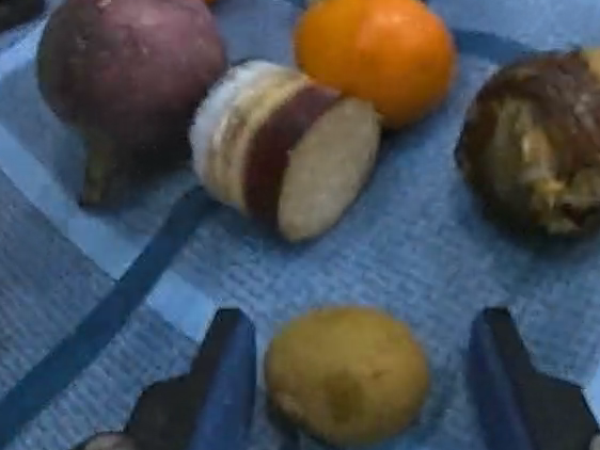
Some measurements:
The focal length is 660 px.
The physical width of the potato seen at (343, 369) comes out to 2.9 cm.
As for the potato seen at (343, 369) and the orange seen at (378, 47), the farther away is the orange.
